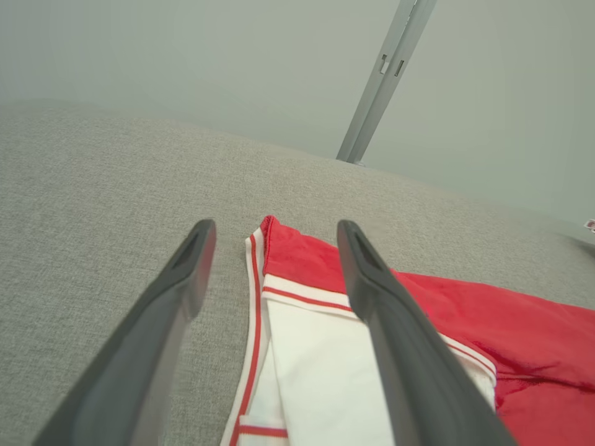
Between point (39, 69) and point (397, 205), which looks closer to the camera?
point (397, 205)

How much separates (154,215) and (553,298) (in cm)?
39.7

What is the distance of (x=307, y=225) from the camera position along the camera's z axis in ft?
0.943

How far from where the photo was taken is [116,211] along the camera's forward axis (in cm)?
22.6

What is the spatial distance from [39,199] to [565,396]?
0.417 meters

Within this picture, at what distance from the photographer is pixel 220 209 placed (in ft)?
0.871

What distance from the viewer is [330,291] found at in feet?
0.747

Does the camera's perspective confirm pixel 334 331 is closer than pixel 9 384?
No

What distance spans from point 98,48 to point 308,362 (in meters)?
0.701

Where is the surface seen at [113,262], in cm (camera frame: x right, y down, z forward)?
(-12.3, 2.7, 19.2)

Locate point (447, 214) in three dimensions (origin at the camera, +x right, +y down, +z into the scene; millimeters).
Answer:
(189, -12, 402)

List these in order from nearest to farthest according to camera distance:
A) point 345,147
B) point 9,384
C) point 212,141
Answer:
point 9,384 → point 212,141 → point 345,147

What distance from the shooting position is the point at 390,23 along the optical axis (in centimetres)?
58.2

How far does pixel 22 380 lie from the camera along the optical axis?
132 mm

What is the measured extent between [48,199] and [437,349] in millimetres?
269

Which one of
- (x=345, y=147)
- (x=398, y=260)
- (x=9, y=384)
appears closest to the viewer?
(x=9, y=384)

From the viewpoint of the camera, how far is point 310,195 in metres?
0.330

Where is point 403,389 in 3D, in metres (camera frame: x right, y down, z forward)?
(0.022, 0.035, 0.066)

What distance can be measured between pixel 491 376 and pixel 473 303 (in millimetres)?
64

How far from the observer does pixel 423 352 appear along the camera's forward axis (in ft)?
0.225

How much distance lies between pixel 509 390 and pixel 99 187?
347mm

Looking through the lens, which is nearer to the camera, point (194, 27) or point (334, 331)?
point (334, 331)

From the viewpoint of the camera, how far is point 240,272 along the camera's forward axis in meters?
0.221
